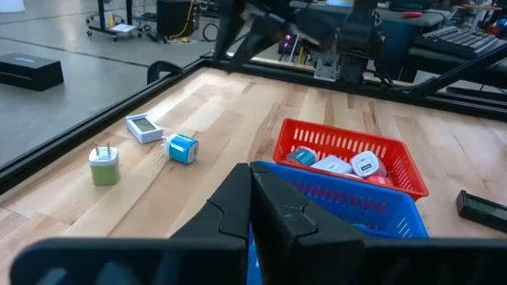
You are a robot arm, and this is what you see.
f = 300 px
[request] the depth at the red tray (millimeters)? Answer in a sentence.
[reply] The distance from the camera to the red tray is 390 millimetres.
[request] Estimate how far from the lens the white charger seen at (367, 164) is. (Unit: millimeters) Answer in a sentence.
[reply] The white charger seen at (367, 164) sits 350 millimetres from the camera.
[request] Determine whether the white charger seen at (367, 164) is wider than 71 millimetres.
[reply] No
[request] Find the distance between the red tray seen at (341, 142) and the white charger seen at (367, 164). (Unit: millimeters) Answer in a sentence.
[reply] The vector from the red tray seen at (341, 142) to the white charger seen at (367, 164) has a length of 48 millimetres.
